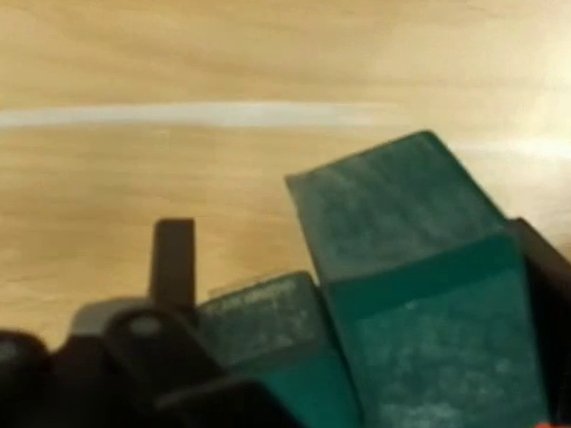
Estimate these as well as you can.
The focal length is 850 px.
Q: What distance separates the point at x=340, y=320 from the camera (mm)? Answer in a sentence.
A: I'd say 134mm.
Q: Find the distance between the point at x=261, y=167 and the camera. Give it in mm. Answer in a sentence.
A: I'd estimate 218mm.
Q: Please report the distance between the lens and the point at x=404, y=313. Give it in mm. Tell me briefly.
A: Depth: 133mm.
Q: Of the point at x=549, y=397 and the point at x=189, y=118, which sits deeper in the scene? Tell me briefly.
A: the point at x=189, y=118
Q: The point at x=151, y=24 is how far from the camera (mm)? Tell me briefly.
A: About 203mm.
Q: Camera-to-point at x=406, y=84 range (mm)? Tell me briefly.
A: 221mm, roughly.
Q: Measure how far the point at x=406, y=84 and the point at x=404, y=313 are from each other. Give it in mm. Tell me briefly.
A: Straight line: 101mm.
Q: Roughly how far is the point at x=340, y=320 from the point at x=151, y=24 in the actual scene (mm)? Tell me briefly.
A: About 101mm apart.
